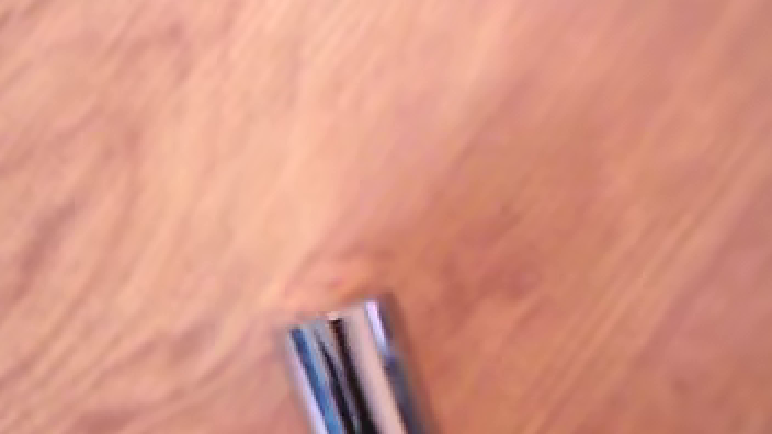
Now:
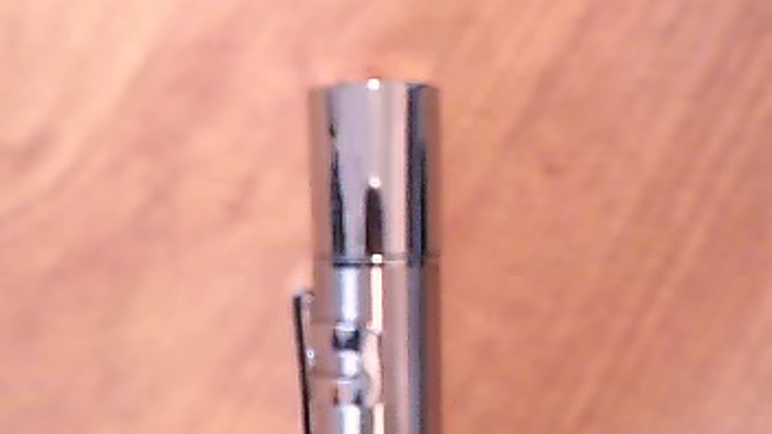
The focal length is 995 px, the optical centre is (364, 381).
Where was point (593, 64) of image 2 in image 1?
[729, 289]
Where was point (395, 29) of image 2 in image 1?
[542, 246]
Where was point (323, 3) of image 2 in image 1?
[476, 218]
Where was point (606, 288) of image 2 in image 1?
out of view
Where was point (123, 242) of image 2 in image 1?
[266, 428]
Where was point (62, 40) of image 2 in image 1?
[228, 240]
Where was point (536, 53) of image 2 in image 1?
[675, 276]
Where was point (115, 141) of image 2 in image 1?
[267, 334]
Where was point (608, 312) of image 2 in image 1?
out of view
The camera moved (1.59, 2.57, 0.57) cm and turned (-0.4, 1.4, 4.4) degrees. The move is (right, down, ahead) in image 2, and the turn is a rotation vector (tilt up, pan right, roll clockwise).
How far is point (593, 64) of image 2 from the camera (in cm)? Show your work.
Match in image 1: (729, 289)
Lens distortion: small
Corrected for the turn = (729, 289) rotated by (0.4, -1.4, -4.4) degrees = (694, 256)
Parallax in y = 256 - 64 = 192 px
Pixels from centre = 256 - 381 = -125 px
Depth = (focal length * move down - pixels from centre * move ahead) / parallax = (995 * 2.57 - (-125) * 0.57) / 192 = (2557.15 - (-71.25)) / 192 = 2628.4 / 192 = 13.7 cm
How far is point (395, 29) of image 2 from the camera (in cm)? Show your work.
Match in image 1: (542, 246)
Lens distortion: small
Corrected for the turn = (542, 246) rotated by (0.4, -1.4, -4.4) degrees = (506, 227)
Parallax in y = 227 - 29 = 198 px
Pixels from centre = 227 - 381 = -154 px
Depth = (focal length * move down - pixels from centre * move ahead) / parallax = (995 * 2.57 - (-154) * 0.57) / 198 = (2557.15 - (-87.78)) / 198 = 2644.93 / 198 = 13.4 cm
